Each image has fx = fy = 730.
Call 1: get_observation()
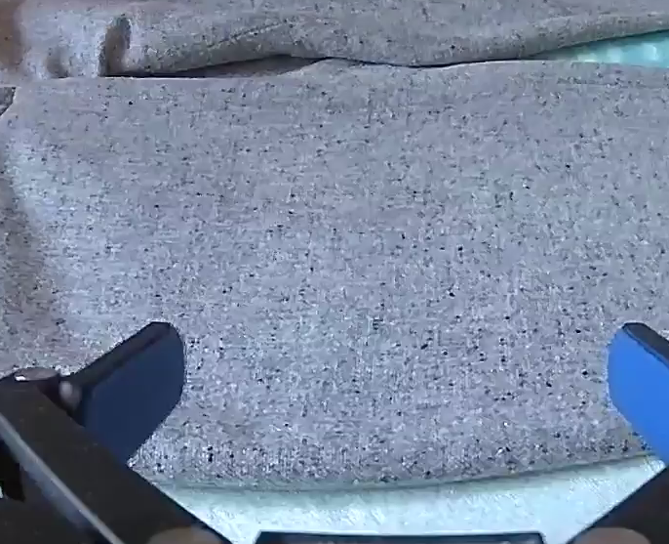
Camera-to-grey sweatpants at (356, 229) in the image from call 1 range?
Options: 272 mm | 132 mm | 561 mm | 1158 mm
272 mm

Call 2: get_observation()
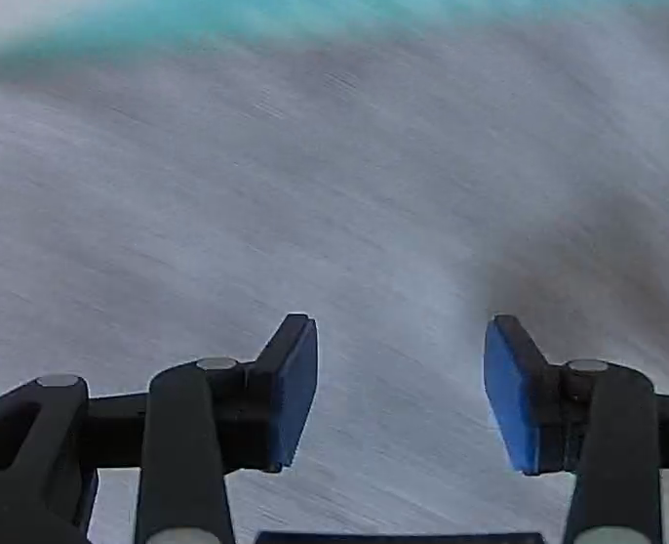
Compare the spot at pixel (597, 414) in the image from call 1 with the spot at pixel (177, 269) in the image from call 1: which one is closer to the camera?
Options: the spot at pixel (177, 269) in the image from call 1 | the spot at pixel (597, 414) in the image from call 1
the spot at pixel (597, 414) in the image from call 1

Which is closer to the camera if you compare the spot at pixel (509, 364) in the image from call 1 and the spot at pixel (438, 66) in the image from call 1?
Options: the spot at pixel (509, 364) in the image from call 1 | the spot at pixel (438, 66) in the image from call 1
the spot at pixel (509, 364) in the image from call 1

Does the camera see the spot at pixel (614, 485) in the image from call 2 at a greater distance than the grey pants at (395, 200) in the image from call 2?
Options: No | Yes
No

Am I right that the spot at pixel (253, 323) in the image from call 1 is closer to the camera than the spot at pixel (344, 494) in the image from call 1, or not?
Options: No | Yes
No

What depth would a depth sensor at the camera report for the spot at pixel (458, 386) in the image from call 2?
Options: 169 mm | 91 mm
169 mm

